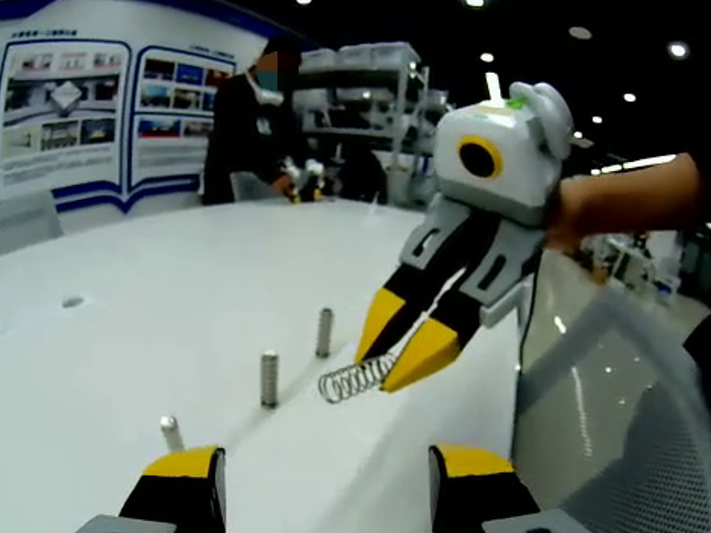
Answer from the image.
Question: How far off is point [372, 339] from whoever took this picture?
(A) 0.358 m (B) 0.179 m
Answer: (B)

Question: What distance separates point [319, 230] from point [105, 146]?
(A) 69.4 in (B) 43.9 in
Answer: (A)

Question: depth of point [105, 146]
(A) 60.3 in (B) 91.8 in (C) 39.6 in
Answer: (A)

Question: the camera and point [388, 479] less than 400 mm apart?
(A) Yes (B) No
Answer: (A)

